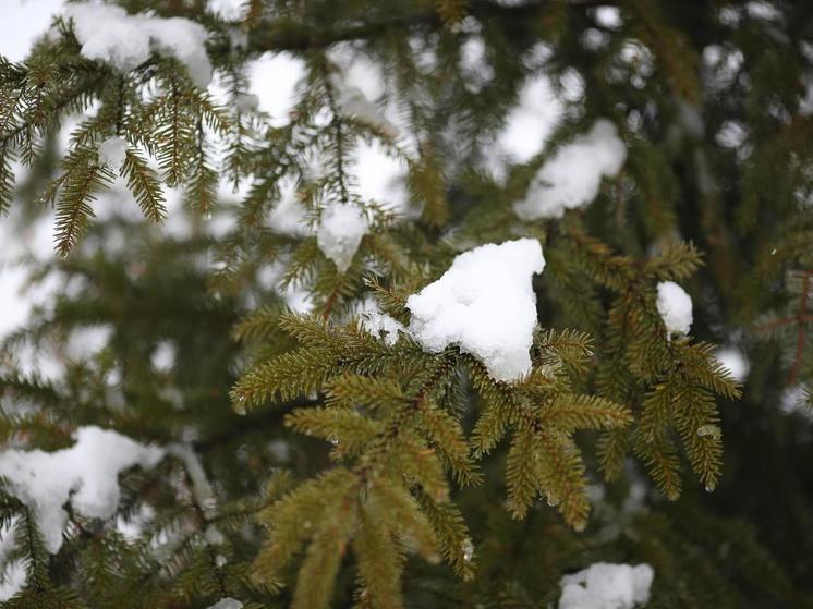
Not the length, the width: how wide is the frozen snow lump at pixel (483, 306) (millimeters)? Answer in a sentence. Width-wise, the frozen snow lump at pixel (483, 306) comes in at 80 millimeters.
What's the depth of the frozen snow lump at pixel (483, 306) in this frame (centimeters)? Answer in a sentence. Along the camera's viewing axis, the frozen snow lump at pixel (483, 306) is 45.1 centimeters out.
